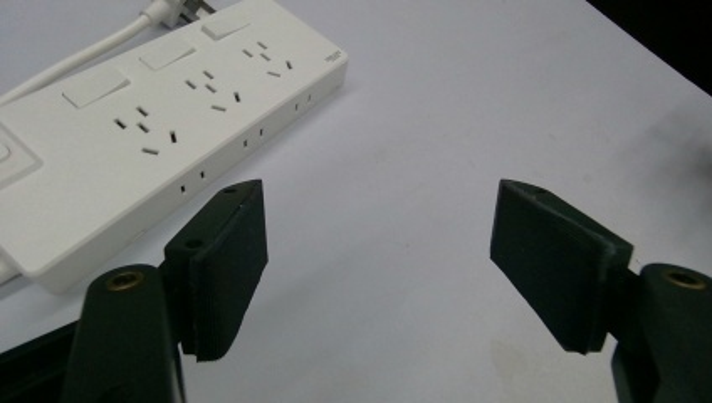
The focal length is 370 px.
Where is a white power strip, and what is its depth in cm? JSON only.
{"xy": [120, 138], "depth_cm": 18.0}
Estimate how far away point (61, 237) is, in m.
0.153
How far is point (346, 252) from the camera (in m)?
0.202
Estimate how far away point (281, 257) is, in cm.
19.3
